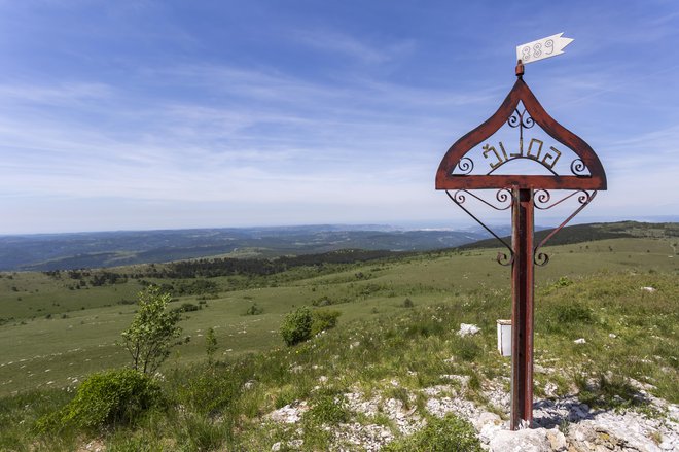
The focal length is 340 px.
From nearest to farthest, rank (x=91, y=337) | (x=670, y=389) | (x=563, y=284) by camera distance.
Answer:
(x=670, y=389)
(x=563, y=284)
(x=91, y=337)

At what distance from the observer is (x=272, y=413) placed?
7258 millimetres

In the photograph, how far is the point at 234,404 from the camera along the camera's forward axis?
757 centimetres

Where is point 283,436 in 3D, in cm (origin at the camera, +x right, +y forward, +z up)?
(-101, 615, -377)

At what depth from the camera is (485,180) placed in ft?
20.2

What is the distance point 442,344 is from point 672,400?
549 cm

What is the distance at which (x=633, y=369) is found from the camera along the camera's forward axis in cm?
827

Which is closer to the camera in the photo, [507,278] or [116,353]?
[116,353]

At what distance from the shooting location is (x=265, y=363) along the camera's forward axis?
1184 cm

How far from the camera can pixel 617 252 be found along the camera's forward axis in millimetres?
71688

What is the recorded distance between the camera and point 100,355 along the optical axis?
26094 millimetres

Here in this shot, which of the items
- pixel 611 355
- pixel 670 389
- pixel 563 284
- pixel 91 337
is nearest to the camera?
pixel 670 389

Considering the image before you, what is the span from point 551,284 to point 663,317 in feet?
30.4

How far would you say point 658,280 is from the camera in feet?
56.6

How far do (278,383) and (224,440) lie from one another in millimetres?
3048

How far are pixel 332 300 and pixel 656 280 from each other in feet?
140

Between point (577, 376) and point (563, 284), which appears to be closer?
point (577, 376)

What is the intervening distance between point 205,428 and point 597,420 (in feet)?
23.8

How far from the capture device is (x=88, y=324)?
42.9 m

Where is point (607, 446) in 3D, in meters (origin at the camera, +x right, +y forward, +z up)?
(4.32, 5.52, -3.55)

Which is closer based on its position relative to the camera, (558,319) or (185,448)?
(185,448)

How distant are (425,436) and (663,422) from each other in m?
4.57

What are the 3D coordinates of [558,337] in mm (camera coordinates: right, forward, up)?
(7048, 11031, -3582)
